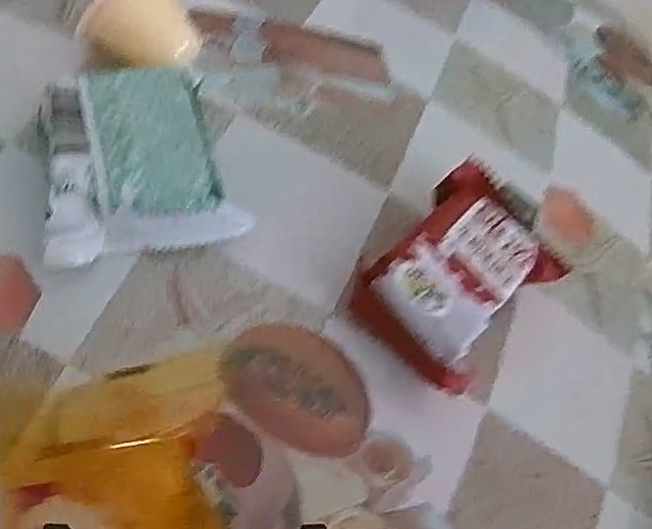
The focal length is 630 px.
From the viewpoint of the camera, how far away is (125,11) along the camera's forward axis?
213 millimetres

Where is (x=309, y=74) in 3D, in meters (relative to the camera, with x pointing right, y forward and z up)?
(-0.004, 0.268, 0.084)

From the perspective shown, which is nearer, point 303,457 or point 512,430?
point 303,457

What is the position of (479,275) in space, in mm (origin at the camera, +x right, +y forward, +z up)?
(53, 214, -2)

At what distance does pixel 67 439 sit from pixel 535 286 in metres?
0.191

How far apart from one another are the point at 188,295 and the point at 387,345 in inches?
2.75

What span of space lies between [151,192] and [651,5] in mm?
398

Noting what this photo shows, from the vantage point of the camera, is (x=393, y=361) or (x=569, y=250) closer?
(x=393, y=361)

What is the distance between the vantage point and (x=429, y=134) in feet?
0.897

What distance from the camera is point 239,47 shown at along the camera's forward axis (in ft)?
0.867

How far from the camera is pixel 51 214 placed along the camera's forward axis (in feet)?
0.588

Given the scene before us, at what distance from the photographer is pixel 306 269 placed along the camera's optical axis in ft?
0.727

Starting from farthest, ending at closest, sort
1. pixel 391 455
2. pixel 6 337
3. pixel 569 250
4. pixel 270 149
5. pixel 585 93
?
pixel 585 93 > pixel 569 250 > pixel 270 149 > pixel 391 455 > pixel 6 337

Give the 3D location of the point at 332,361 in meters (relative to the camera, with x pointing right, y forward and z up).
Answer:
(0.002, 0.209, -0.032)

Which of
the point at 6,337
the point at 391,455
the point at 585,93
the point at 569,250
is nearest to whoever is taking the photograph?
the point at 6,337

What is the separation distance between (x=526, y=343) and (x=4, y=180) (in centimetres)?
20.5

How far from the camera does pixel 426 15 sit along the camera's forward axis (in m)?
0.319

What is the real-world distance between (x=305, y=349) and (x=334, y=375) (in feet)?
0.043

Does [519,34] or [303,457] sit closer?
[303,457]

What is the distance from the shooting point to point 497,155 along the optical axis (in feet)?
0.927

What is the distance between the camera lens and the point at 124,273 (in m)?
0.199

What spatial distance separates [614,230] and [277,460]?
0.206 metres

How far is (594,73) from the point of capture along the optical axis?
35.3 centimetres
